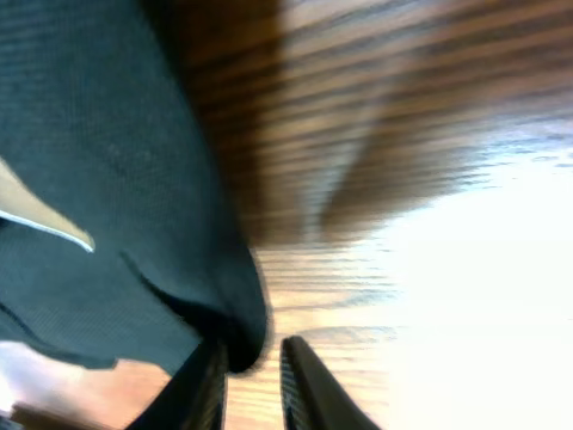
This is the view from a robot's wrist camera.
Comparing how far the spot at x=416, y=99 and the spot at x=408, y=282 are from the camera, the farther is the spot at x=408, y=282.
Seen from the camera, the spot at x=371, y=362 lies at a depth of 0.134 meters.
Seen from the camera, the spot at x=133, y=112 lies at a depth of 0.080 meters.
